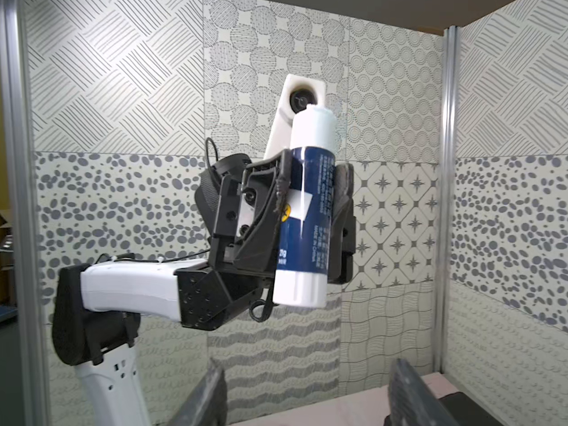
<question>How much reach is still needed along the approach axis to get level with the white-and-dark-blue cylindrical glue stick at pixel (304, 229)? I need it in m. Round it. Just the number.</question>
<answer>0.06</answer>
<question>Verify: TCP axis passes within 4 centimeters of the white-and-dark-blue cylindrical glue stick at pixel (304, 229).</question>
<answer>Yep.</answer>
